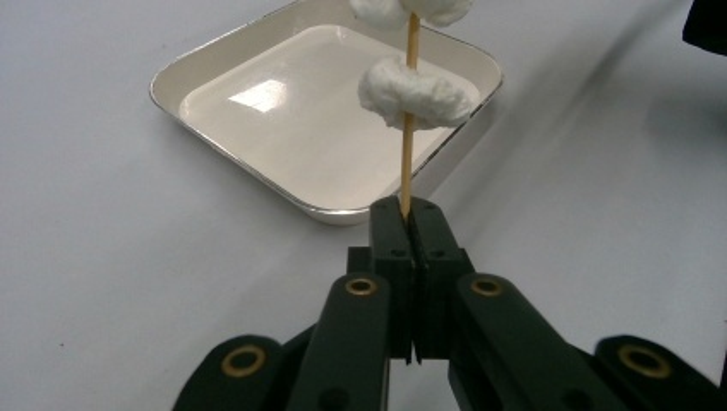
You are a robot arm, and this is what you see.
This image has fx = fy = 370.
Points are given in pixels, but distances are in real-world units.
> What is the direct line distance between the point at <151, 367> and the point at <14, 274>? Roughly is fine.
The distance from the point at <151, 367> to the point at <14, 274> is 73 millimeters.
> Depth of the point at <642, 17> minus depth of the point at <455, 358>? Roughly is fine.
Compared with the point at <455, 358>, the point at <642, 17> is farther from the lens by 213 millimeters.
> How far does the point at <91, 233> sit from the point at <48, 119>? Roughly is fine.
The estimated distance from the point at <91, 233> to the point at <48, 119> is 92 millimeters.
